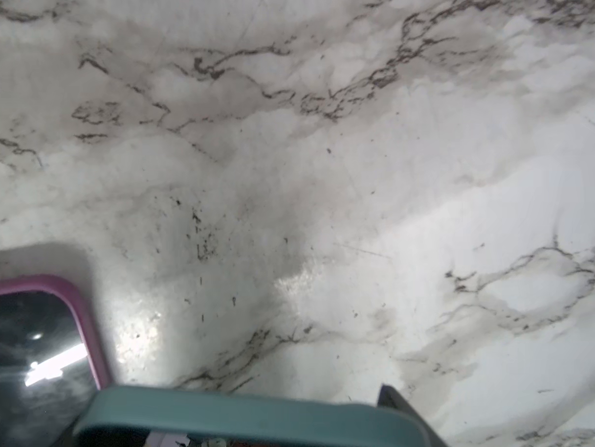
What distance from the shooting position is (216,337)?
0.127 meters

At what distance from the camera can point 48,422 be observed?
11.0 centimetres

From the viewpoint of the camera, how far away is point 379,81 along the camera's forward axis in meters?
0.119

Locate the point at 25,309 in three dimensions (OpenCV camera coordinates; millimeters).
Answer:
(-89, 26, 98)

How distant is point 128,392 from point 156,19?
93 mm

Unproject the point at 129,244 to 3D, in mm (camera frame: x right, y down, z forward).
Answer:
(-59, 7, 108)

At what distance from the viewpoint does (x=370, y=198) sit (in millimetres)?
131

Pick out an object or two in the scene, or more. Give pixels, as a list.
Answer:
- teal-cased phone (256, 419)

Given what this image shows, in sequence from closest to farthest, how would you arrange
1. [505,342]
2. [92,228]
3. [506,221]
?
1. [92,228]
2. [506,221]
3. [505,342]

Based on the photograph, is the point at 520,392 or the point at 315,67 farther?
the point at 520,392

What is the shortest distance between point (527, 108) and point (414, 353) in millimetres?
106

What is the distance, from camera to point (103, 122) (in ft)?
0.313

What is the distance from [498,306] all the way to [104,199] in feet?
0.575

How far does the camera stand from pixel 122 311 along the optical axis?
11.3 centimetres

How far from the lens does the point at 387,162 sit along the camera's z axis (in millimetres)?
129

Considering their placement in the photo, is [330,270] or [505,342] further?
[505,342]

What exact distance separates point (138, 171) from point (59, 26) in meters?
0.043

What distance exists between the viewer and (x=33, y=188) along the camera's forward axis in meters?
0.094
